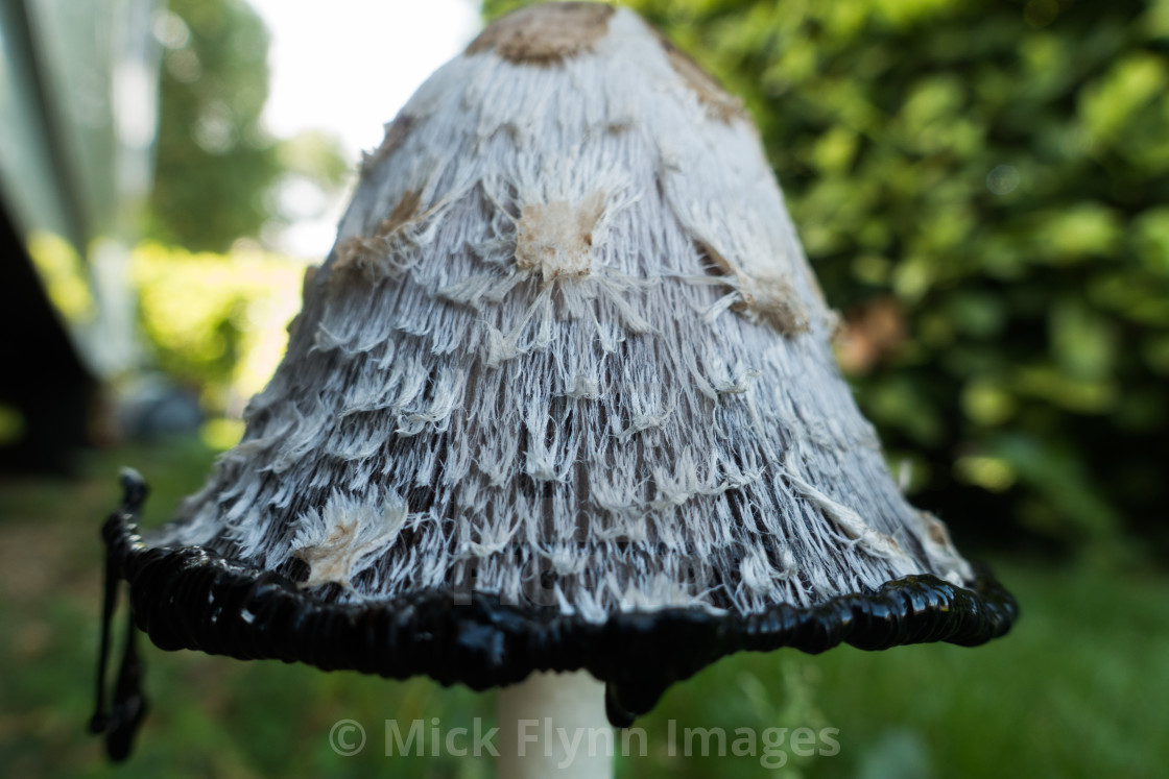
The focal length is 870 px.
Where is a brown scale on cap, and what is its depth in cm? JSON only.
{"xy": [702, 84], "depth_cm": 5.9}
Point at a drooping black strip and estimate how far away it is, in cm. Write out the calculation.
Position in the image: (504, 629)
Edges: (133, 607), (1009, 629)
Apparent size = sqrt((1009 - 133)**2 + (629 - 607)**2) = 876 px
True size ~ 4.2 cm
Distance = focal length * true size / apparent size = 870 * 4.2 / 876 = 4.2 cm
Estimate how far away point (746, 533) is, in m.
0.047
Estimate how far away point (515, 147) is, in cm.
5.4
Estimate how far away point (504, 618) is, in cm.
4.1
